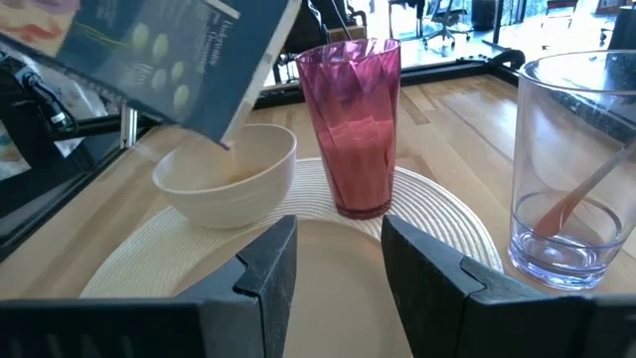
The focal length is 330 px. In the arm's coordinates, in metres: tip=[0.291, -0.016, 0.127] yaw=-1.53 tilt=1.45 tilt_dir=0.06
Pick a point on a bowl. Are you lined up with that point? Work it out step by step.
Bowl: at (213, 198)
Spot straight below the gripper: below the image
Gap right in the image ≈ -0.110 m
Gap up in the image ≈ 0.152 m
Image right, in the arm's axes = (cos(yaw), sin(yaw)) = (cos(-1.53), sin(-1.53)) = (0.041, -0.999)
Image up, in the arm's axes = (-sin(yaw), cos(yaw)) = (0.999, 0.041)
Move = gap right * image right + gap up * image up = -0.110 * (0.041, -0.999) + 0.152 * (0.999, 0.041) = (0.147, 0.116) m
Goal = tip + move = (0.291, -0.016) + (0.147, 0.116) = (0.438, 0.100) m
Length of the move = sqrt(0.147^2 + 0.116^2) = 0.187 m
Lined up (within 0.02 m)? 0.187 >= 0.02, so no
